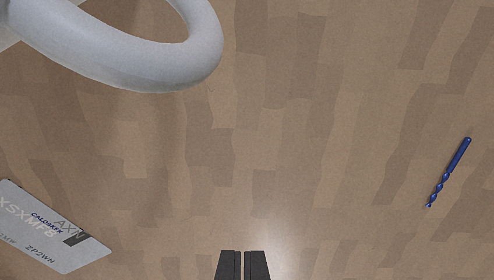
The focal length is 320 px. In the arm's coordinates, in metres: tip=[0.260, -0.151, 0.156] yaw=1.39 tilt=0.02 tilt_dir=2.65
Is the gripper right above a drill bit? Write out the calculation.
Drill bit: pixel (450, 168)
Going straight down, the gripper lands at: (242, 119)
Gap right in the image ~ 0.121 m
Gap up in the image ~ -0.031 m
Image right, in the arm's axes = (cos(yaw), sin(yaw)) = (cos(1.39), sin(1.39)) = (0.180, 0.984)
Image up, in the arm's axes = (-sin(yaw), cos(yaw)) = (-0.984, 0.180)
Move = gap right * image right + gap up * image up = 0.121 * (0.180, 0.984) + (-0.031) * (-0.984, 0.180) = (0.052, 0.113) m
New position = tip + move = (0.260, -0.151) + (0.052, 0.113) = (0.312, -0.038) m
Distance to move = sqrt(0.052**2 + 0.113**2) = 0.124 m
Lined up (within 0.02 m)? 0.124 >= 0.02, so no
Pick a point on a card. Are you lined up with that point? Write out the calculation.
Card: pixel (45, 231)
Going straight down, the gripper lands at: (242, 119)
Gap right in the image ~ -0.134 m
Gap up in the image ~ -0.092 m
Image right, in the arm's axes = (cos(yaw), sin(yaw)) = (cos(1.39), sin(1.39)) = (0.180, 0.984)
Image up, in the arm's axes = (-sin(yaw), cos(yaw)) = (-0.984, 0.180)
Move = gap right * image right + gap up * image up = -0.134 * (0.180, 0.984) + (-0.092) * (-0.984, 0.180) = (0.066, -0.148) m
New position = tip + move = (0.260, -0.151) + (0.066, -0.148) = (0.326, -0.299) m
Distance to move = sqrt(0.066**2 + (-0.148)**2) = 0.162 m
Lined up (within 0.02 m)? 0.162 >= 0.02, so no
